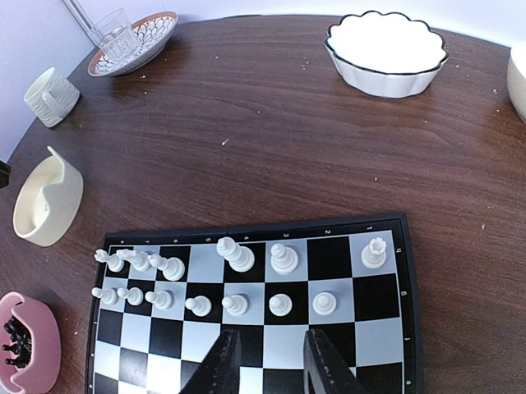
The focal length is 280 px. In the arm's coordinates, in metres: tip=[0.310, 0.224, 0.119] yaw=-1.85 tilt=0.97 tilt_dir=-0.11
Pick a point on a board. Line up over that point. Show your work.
Board: pixel (146, 349)
Going straight down, the gripper lands at: (304, 342)
Error right in the image ≈ -0.127 m
Error up in the image ≈ -0.010 m
Image right, in the arm's axes = (cos(yaw), sin(yaw)) = (cos(-1.85), sin(-1.85)) = (-0.276, -0.961)
Image up, in the arm's axes = (-sin(yaw), cos(yaw)) = (0.961, -0.276)
Move = error right × image right + error up × image up = -0.127 × (-0.276, -0.961) + (-0.010) × (0.961, -0.276) = (0.025, 0.125) m
Target = tip + move = (0.310, 0.224) + (0.025, 0.125) = (0.335, 0.349) m
Length of the move = √(0.025² + 0.125²) = 0.127 m
Lined up to begin with (within 0.02 m)? 0.127 ≥ 0.02, so no
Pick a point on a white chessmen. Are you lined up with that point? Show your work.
White chessmen: pixel (240, 258)
Going straight down, the gripper lands at: (304, 342)
Error right in the image ≈ -0.042 m
Error up in the image ≈ 0.062 m
Image right, in the arm's axes = (cos(yaw), sin(yaw)) = (cos(-1.85), sin(-1.85)) = (-0.276, -0.961)
Image up, in the arm's axes = (-sin(yaw), cos(yaw)) = (0.961, -0.276)
Move = error right × image right + error up × image up = -0.042 × (-0.276, -0.961) + 0.062 × (0.961, -0.276) = (0.071, 0.023) m
Target = tip + move = (0.310, 0.224) + (0.071, 0.023) = (0.381, 0.247) m
Length of the move = √(0.071² + 0.023²) = 0.075 m
Lined up (within 0.02 m)? 0.075 ≥ 0.02, so no
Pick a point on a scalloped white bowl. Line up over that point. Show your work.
Scalloped white bowl: pixel (388, 55)
Going straight down, the gripper lands at: (304, 342)
Error right in the image ≈ 0.131 m
Error up in the image ≈ 0.297 m
Image right, in the arm's axes = (cos(yaw), sin(yaw)) = (cos(-1.85), sin(-1.85)) = (-0.276, -0.961)
Image up, in the arm's axes = (-sin(yaw), cos(yaw)) = (0.961, -0.276)
Move = error right × image right + error up × image up = 0.131 × (-0.276, -0.961) + 0.297 × (0.961, -0.276) = (0.249, -0.208) m
Target = tip + move = (0.310, 0.224) + (0.249, -0.208) = (0.559, 0.016) m
Length of the move = √(0.249² + (-0.208)²) = 0.324 m
Lined up to begin with (within 0.02 m)? 0.324 ≥ 0.02, so no
